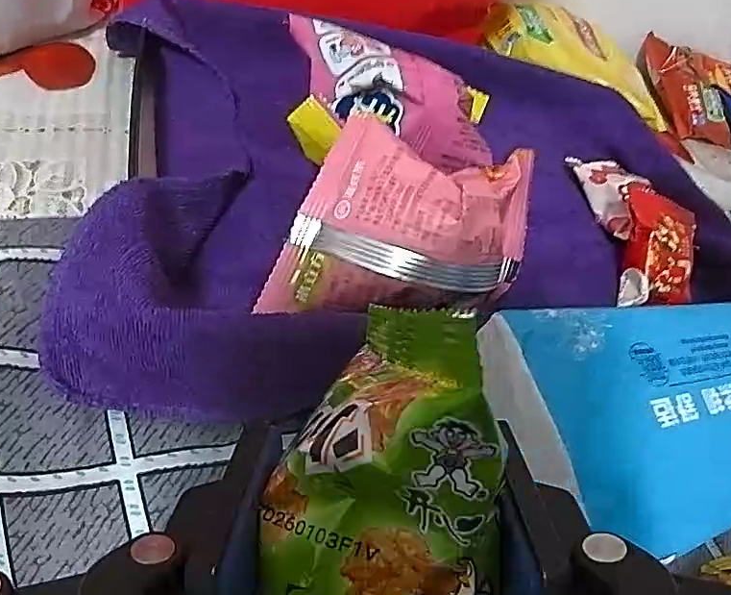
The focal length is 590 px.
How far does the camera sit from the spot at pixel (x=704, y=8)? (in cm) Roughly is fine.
Approx. 50cm
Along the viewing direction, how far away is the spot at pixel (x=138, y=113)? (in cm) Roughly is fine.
Approx. 22cm
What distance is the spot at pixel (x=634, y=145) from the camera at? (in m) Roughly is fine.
Approx. 0.37m
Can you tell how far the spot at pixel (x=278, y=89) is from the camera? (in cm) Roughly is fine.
Approx. 29cm
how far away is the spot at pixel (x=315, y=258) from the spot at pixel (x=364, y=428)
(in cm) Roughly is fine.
Approx. 11cm
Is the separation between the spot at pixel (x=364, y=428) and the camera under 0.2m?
Yep
